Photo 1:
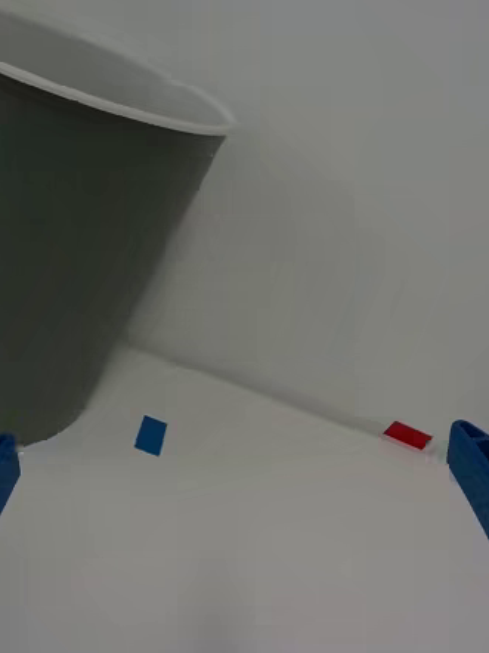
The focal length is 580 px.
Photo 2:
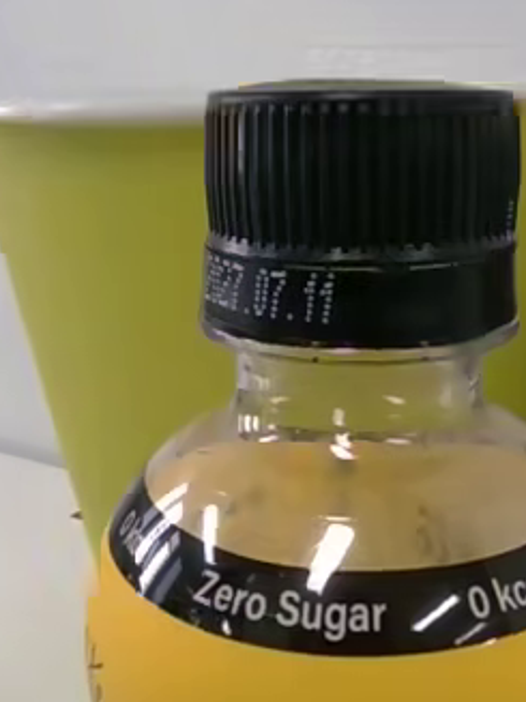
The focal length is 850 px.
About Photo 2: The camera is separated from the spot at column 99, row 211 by 8.4 inches.
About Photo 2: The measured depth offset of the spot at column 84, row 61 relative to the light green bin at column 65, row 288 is 8.3 inches.
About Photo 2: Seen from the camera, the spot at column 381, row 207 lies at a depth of 3.5 inches.
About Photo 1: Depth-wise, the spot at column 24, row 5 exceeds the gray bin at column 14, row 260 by 3.7 inches.
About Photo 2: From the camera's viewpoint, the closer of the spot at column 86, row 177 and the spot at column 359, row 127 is the spot at column 359, row 127.
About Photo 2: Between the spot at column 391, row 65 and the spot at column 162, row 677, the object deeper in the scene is the spot at column 391, row 65.
